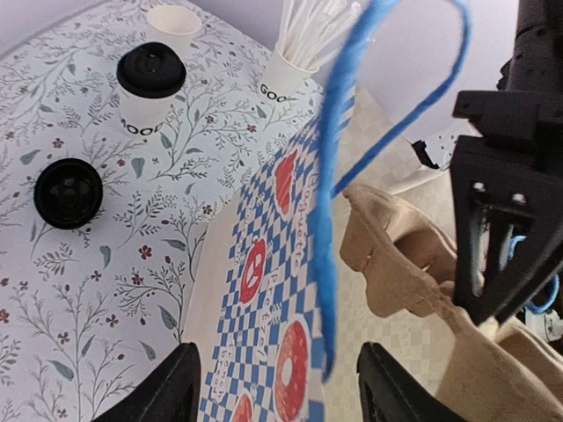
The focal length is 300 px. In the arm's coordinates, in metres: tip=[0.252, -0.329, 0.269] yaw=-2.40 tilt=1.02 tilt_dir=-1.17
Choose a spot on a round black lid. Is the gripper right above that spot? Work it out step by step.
Round black lid: at (69, 189)
Going straight down, the gripper lands at: (167, 349)
Offset right in the image ≈ -0.156 m
Offset up in the image ≈ 0.166 m
Image right, in the arm's axes = (cos(yaw), sin(yaw)) = (cos(-2.40), sin(-2.40)) = (-0.737, -0.675)
Image up, in the arm's axes = (-sin(yaw), cos(yaw)) = (0.675, -0.737)
Move = offset right × image right + offset up × image up = -0.156 × (-0.737, -0.675) + 0.166 × (0.675, -0.737) = (0.227, -0.017) m
New position = tip + move = (0.252, -0.329) + (0.227, -0.017) = (0.479, -0.346) m
Distance to move = √(0.227² + (-0.017)²) = 0.228 m
Lined up (within 0.02 m)? 0.228 ≥ 0.02, so no
